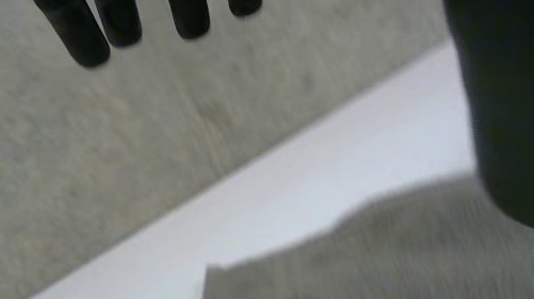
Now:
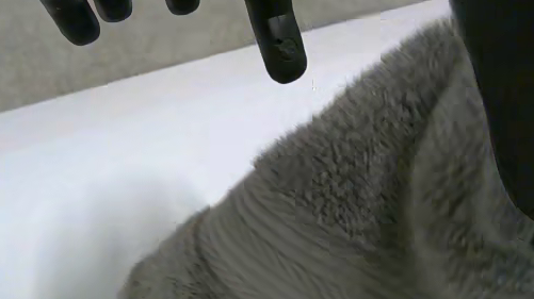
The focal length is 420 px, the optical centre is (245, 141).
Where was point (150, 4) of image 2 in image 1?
[92, 188]
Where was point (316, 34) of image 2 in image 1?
[260, 164]
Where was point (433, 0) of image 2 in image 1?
[365, 94]
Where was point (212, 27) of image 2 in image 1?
[158, 188]
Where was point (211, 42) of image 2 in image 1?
[161, 202]
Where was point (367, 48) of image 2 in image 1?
[305, 175]
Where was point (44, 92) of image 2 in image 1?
out of view
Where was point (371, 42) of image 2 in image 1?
[309, 165]
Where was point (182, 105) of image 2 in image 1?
[133, 295]
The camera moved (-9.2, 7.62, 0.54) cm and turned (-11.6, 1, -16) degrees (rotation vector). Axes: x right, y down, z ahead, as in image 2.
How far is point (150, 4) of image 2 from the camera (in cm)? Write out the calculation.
In image 1: (92, 188)
Lens distortion: small
Without the rotation = (92, 188) rotated by (11.6, -1, 16) degrees = (87, 58)
Shift in x = 87 - 150 = -63 px
Pixels from centre = 87 - 245 = -158 px
Depth = (focal length * move right - pixels from centre * move ahead) / shift = (420 * (-9.2) - (-158) * 0.54) / (-63) = (-3864 - (-85.32)) / (-63) = -3778.68 / (-63) = 60.0 cm
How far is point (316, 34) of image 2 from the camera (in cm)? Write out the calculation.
In image 1: (260, 164)
Lens distortion: small
Without the rotation = (260, 164) rotated by (11.6, -1, 16) degrees = (258, 82)
Shift in x = 258 - 316 = -58 px
Pixels from centre = 258 - 245 = 13 px
Depth = (focal length * move right - pixels from centre * move ahead) / shift = (420 * (-9.2) - 13 * 0.54) / (-58) = (-3864 - 7.02) / (-58) = -3871.02 / (-58) = 66.7 cm
